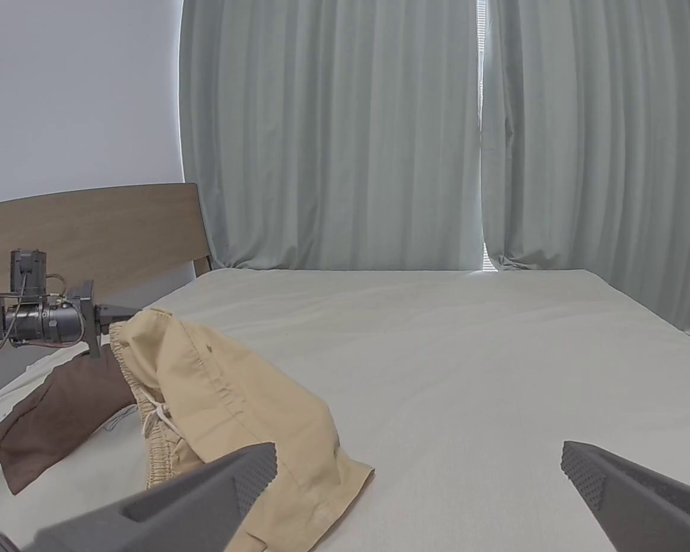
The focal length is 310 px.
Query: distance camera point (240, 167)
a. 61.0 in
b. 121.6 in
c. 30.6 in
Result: a.
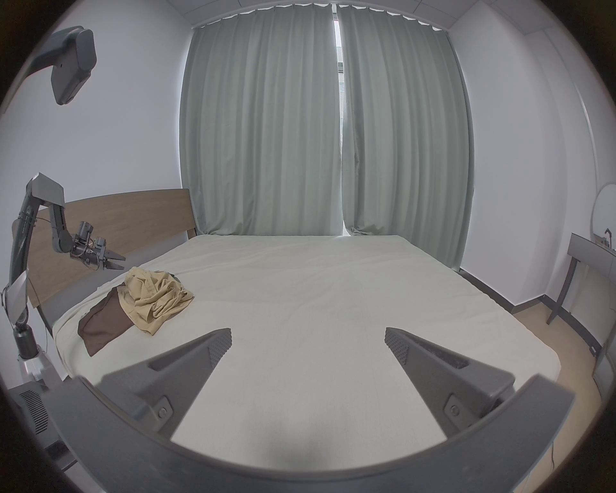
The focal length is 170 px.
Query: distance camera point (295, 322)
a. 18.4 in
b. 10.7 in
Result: a.
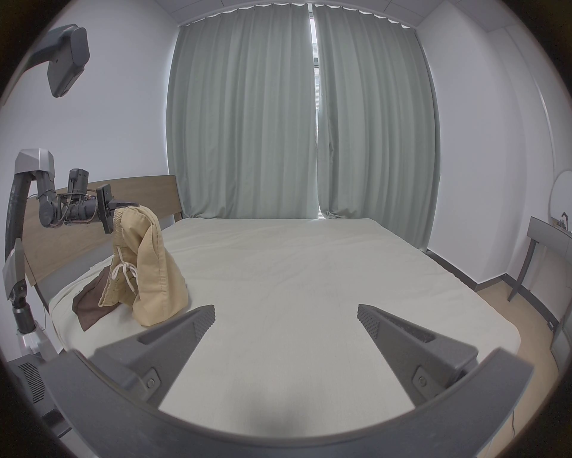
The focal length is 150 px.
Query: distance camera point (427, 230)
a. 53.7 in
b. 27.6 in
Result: a.
